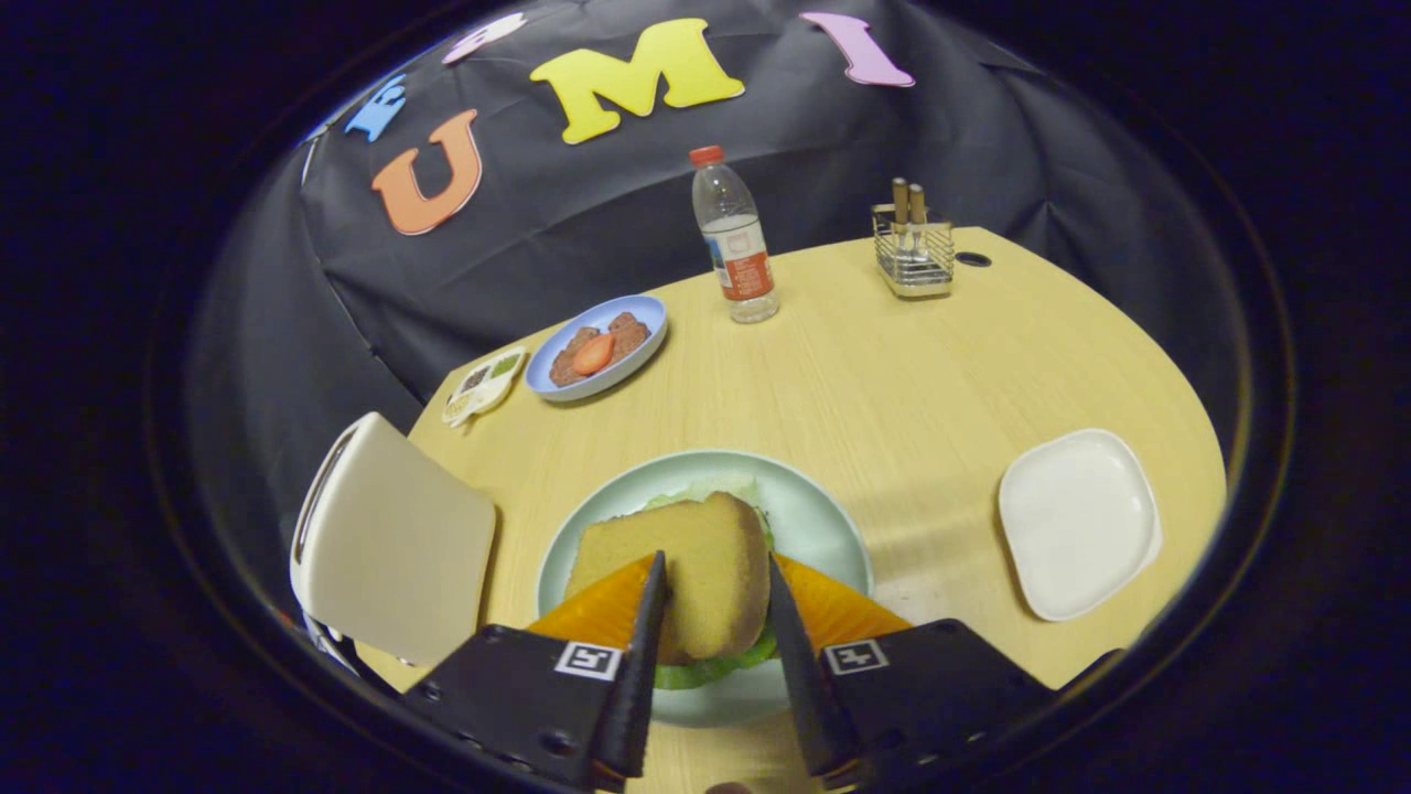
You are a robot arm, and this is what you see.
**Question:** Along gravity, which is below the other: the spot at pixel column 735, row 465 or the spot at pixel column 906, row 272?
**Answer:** The spot at pixel column 735, row 465.

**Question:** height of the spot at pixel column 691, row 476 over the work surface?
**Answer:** 1.6cm.

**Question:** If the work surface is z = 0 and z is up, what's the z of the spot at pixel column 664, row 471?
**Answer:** 2.2cm.

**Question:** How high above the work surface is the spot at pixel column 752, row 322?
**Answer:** 0.0cm.

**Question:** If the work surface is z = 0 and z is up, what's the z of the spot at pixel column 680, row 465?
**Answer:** 2.4cm.

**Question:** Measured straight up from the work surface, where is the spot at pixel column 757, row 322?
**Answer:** 0.0cm.

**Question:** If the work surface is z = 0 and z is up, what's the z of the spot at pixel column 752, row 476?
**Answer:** 1.8cm.

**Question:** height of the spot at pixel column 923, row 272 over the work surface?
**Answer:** 4.3cm.

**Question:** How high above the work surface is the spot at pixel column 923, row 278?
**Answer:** 3.7cm.

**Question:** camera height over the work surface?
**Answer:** 22.3cm.

